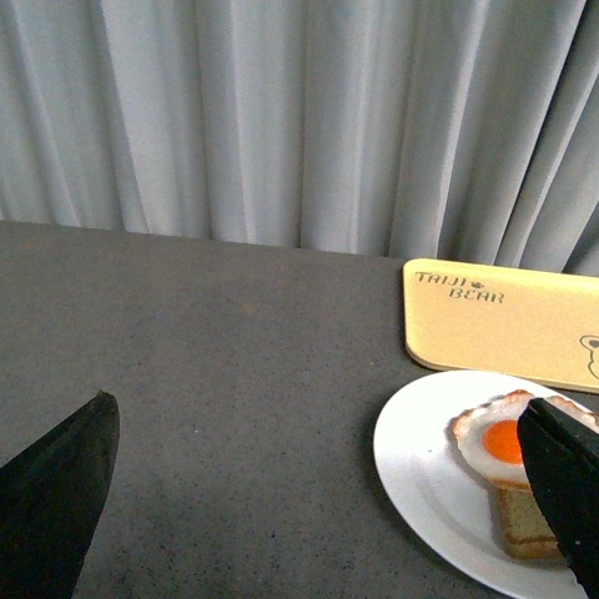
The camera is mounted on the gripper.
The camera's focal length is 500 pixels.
left/right shift for the plate at (443, 499)	right by 11.8 cm
gripper approach offset of the plate at (443, 499)	16.5 cm
